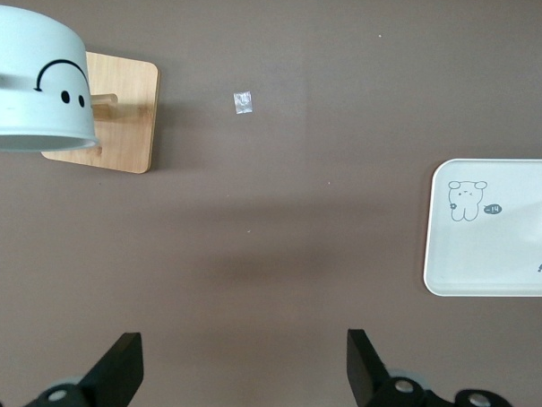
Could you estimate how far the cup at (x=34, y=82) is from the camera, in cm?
23.4 centimeters.
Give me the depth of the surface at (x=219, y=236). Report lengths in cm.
Somewhere near 54.1 centimeters.
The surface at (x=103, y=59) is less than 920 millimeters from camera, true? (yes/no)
Yes.
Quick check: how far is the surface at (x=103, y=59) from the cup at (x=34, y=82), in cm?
I'd say 28.7 centimeters.
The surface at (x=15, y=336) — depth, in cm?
Depth: 56.6 centimeters.
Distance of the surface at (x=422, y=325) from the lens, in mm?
I'd say 570 millimeters.
